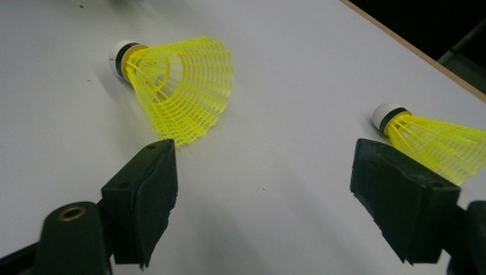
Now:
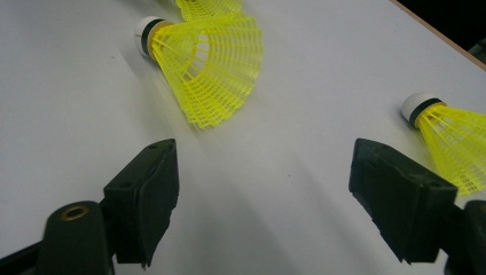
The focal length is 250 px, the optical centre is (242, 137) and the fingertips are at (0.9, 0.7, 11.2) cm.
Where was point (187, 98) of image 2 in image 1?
[162, 118]
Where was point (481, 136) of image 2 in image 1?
[441, 142]
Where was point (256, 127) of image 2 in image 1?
[231, 143]
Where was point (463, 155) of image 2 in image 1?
[428, 160]
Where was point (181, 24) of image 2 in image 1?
[154, 48]
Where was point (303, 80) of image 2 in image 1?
[276, 95]
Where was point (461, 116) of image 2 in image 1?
[424, 124]
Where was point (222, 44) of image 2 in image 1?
[195, 65]
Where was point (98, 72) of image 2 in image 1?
[72, 96]
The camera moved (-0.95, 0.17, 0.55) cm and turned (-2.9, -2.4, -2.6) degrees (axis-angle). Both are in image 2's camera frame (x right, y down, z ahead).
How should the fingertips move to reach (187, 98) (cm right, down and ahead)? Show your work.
In image 1: (162, 118)
Lens distortion: small
With the camera's turn undone = (162, 118) rotated by (2.9, 2.4, 2.6) degrees = (174, 102)
Parallax in x = 174 − 187 = -13 px
Pixels from centre = 174 − 242 = -68 px
Depth = (focal length × move right − pixels from centre × move ahead) ÷ parallax = (250 × (-0.95) − (-68) × 0.55) ÷ (-13) = (-237.5 − (-37.4)) ÷ (-13) = -200.1 ÷ (-13) = 15.4 cm
Right of the camera = (x − centre x) × depth ÷ focal length = (187 − 242) × 15.4 ÷ 250 = -3.4 cm
Down from the camera = (y − centre y) × depth ÷ focal length = (98 − 137) × 15.4 ÷ 250 = -2.4 cm
From the fingertips = (right, down, depth) − fingertips = (-3.4, -2.4, 15.4) − (0.9, 0.7, 11.2) = (-4.3, -3.1, 4.2) cm
Between the fingers? no
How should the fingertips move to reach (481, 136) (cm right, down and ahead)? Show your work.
In image 1: (441, 142)
Lens distortion: small
With the camera's turn undone = (441, 142) rotated by (2.9, 2.4, 2.6) degrees = (458, 139)
Parallax in x = 458 − 481 = -23 px
Pixels from centre = 458 − 242 = 216 px
Depth = (focal length × move right − pixels from centre × move ahead) ÷ parallax = (250 × (-0.95) − 216 × 0.55) ÷ (-23) = (-237.5 − 118.8) ÷ (-23) = -356.3 ÷ (-23) = 15.5 cm
Right of the camera ≈ 15.0 cm
Down from the camera ≈ 0.0 cm
From the fingertips = (right, down, depth) − fingertips = (15.0, 0.0, 15.5) − (0.9, 0.7, 11.2) = (14.1, -0.7, 4.3) cm
Between the fingers? no
